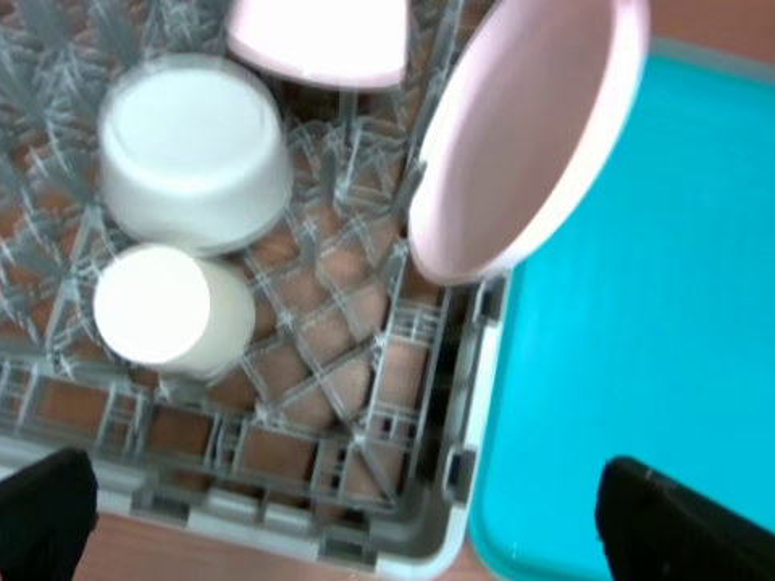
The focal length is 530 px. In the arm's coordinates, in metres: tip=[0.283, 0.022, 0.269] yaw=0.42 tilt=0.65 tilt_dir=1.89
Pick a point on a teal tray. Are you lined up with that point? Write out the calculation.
Teal tray: pixel (682, 354)
Going straight down, the gripper lands at: (316, 414)
Offset right in the picture ≈ 0.272 m
Offset up in the picture ≈ 0.044 m
Picture right, in the arm's axes = (cos(yaw), sin(yaw)) = (cos(0.42), sin(0.42)) = (0.913, 0.408)
Picture up, in the arm's axes = (-sin(yaw), cos(yaw)) = (-0.408, 0.913)
Move = offset right * picture right + offset up * picture up = 0.272 * (0.913, 0.408) + 0.044 * (-0.408, 0.913) = (0.230, 0.151) m
New position = tip + move = (0.283, 0.022) + (0.230, 0.151) = (0.513, 0.173) m
Distance to move = sqrt(0.230^2 + 0.151^2) = 0.275 m
Lined up (within 0.02 m)? 0.275 >= 0.02, so no
